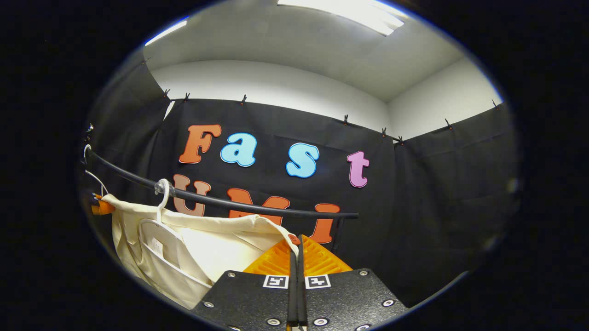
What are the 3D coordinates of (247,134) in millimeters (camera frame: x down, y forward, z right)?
(-264, 917, -322)

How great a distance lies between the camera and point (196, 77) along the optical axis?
1412mm

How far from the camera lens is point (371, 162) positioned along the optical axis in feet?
3.292

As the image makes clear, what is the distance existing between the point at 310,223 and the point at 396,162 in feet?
2.986

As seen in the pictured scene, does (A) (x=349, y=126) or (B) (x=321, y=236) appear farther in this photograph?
(A) (x=349, y=126)

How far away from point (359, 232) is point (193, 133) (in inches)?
54.14

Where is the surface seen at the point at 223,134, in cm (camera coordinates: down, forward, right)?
(-25.9, 87.6, -48.1)

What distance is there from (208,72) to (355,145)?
2.398 meters

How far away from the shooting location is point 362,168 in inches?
38.39

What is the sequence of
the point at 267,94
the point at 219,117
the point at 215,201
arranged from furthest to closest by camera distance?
the point at 267,94, the point at 219,117, the point at 215,201

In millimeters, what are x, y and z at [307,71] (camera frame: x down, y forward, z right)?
(-1895, 2006, 194)

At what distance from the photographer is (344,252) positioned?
775mm

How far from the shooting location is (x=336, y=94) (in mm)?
1972

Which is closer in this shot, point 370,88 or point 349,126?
point 349,126

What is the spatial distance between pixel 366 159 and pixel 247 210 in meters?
0.974

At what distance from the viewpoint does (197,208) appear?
72.9cm

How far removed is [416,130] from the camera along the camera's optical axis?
151.4 cm

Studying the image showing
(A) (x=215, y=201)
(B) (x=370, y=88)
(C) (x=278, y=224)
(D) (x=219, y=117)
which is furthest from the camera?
(B) (x=370, y=88)

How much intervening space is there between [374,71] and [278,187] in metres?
2.474

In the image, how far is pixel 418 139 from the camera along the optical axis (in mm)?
905

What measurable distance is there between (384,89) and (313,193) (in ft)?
8.343

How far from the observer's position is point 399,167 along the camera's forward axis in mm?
992
